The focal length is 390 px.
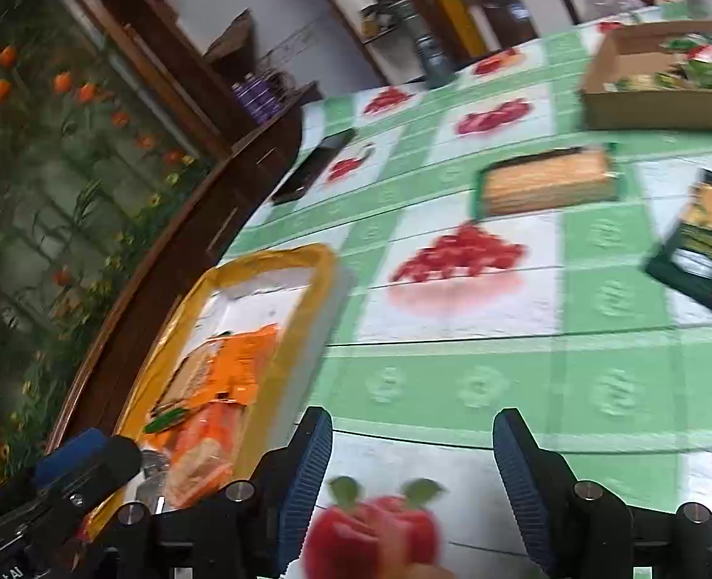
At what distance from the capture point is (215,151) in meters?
1.389

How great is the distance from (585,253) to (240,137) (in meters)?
1.637

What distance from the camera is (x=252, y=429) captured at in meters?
0.207

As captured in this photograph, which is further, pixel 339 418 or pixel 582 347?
pixel 339 418

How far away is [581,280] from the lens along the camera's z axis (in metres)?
0.182

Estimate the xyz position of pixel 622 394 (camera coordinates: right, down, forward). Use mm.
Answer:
(112, 44, 133)

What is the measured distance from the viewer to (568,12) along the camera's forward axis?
29.67 inches

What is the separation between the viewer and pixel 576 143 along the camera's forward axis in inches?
10.19

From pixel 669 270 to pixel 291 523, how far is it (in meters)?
0.193

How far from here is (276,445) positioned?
0.220 m

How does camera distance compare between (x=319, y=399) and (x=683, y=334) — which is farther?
(x=319, y=399)

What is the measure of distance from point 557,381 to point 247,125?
5.464 ft

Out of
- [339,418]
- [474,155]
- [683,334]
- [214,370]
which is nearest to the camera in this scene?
[683,334]

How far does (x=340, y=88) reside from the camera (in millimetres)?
1671

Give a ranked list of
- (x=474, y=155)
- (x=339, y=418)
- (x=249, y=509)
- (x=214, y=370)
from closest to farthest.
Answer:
1. (x=249, y=509)
2. (x=339, y=418)
3. (x=214, y=370)
4. (x=474, y=155)

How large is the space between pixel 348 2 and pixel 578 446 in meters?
1.642

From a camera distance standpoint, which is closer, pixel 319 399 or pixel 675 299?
pixel 675 299

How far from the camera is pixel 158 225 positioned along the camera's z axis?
1.193 metres

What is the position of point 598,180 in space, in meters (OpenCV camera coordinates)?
(0.145, -0.070, 0.197)

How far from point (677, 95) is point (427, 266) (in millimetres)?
231

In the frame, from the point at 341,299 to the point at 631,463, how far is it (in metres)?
0.216

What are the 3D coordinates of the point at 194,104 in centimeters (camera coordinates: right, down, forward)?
(-71.8, -79.9, 144.7)

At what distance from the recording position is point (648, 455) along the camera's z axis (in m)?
0.110
